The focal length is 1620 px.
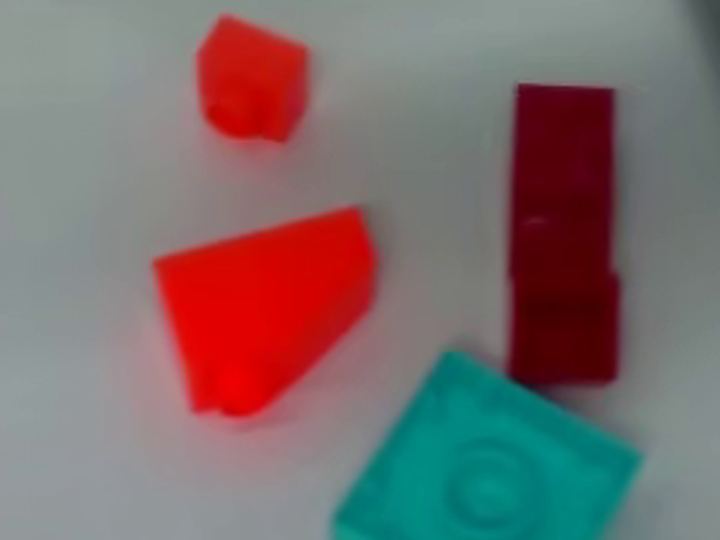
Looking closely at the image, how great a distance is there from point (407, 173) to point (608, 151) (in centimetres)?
3.2

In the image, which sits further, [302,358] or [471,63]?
[471,63]

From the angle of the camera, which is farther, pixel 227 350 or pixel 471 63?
pixel 471 63

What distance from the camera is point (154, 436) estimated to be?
236 millimetres

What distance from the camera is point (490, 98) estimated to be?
0.268 m

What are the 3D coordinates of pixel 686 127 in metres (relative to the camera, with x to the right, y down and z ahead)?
(0.053, -0.023, 0.265)

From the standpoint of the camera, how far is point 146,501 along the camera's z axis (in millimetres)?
231

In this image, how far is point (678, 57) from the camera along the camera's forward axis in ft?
0.893

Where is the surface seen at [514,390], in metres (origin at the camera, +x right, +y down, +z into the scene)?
(0.022, 0.017, 0.229)

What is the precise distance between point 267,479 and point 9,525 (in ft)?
0.121

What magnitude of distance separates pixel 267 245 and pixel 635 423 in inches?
2.33

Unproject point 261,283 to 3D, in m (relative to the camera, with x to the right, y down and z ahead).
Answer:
(-0.014, 0.002, 0.232)

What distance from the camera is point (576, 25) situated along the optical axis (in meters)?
0.276

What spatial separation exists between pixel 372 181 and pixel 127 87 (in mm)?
44

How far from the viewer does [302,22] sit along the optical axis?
276 mm

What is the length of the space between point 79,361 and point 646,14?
0.369 ft

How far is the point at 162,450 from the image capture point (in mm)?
235

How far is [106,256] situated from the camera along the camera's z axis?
0.251m

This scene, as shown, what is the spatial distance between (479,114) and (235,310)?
0.199 ft

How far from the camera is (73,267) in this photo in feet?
0.819

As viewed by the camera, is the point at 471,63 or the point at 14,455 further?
the point at 471,63
